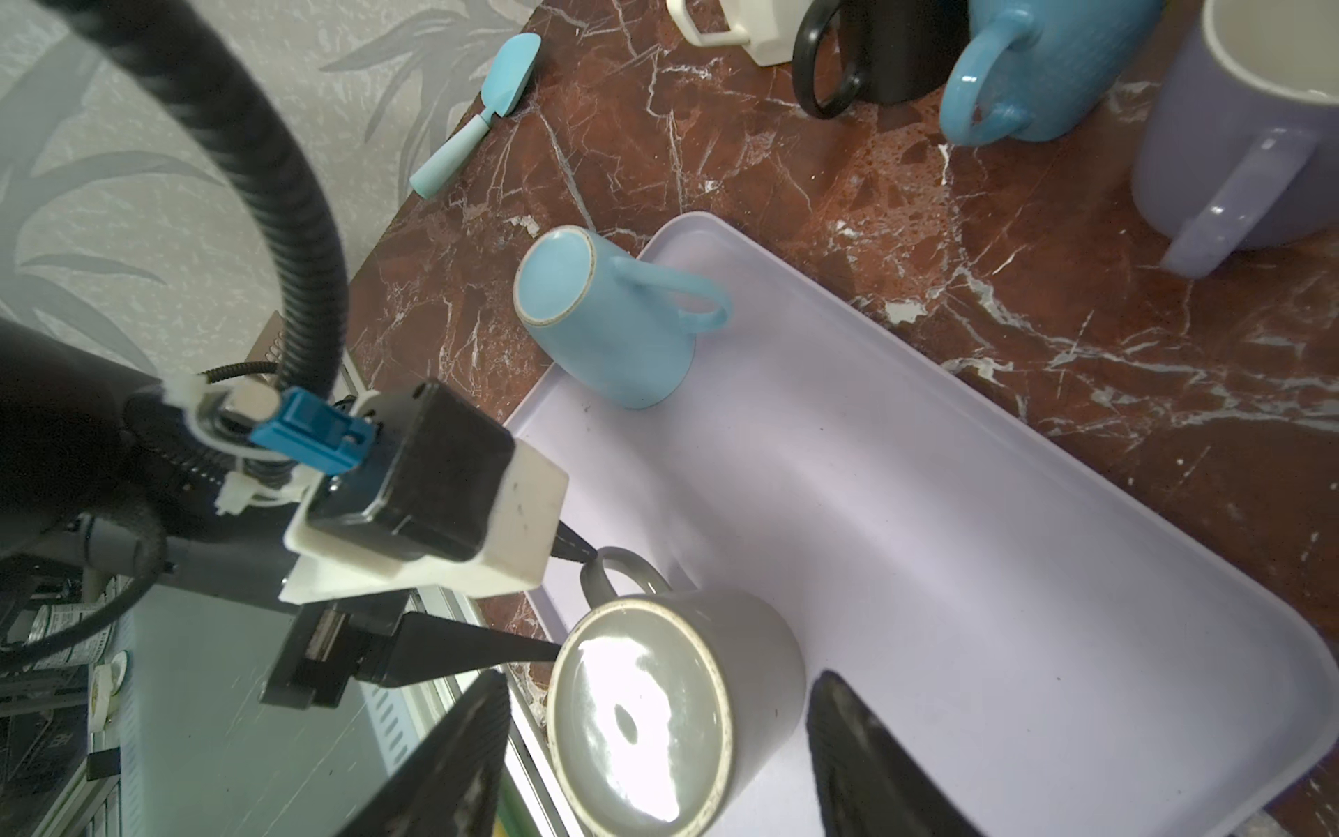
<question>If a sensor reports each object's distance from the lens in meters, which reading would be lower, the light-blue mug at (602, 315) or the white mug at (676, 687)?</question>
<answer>the white mug</answer>
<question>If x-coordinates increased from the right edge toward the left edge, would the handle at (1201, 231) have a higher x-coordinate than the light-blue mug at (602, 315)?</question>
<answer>no</answer>
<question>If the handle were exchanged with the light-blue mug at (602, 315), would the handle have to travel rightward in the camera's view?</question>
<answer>no</answer>
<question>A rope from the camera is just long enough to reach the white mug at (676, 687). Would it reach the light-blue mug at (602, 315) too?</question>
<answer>no</answer>
